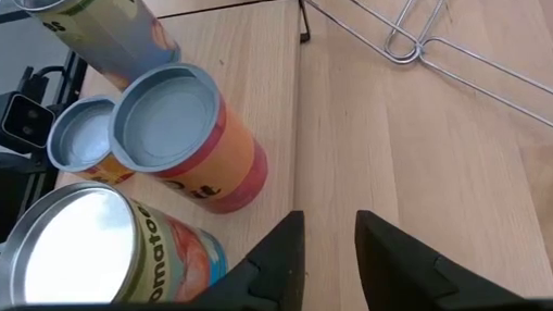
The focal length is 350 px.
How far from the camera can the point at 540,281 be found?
212 mm

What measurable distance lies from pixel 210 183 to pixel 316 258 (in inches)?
4.31

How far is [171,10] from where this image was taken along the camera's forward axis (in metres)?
0.428

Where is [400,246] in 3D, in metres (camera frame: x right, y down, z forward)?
(0.028, 0.020, 0.076)

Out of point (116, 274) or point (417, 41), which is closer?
point (116, 274)

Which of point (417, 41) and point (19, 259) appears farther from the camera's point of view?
point (417, 41)

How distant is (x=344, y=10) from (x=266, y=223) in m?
0.236

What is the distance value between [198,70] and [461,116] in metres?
0.207

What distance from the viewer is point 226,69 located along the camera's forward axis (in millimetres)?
304

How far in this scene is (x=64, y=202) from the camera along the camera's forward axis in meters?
0.168

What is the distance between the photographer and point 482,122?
267mm

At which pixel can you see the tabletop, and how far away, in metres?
(477,191), 0.247 metres

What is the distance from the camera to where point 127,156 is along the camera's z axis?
18.1 centimetres

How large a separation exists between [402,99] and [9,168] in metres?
0.404

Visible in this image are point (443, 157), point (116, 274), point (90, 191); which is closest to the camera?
point (116, 274)

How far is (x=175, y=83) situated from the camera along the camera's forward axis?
0.202 m

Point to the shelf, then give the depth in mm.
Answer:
(250,72), 295 mm

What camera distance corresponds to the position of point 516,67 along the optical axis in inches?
10.92

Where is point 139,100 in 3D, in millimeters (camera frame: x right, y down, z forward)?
(-76, -30, 204)
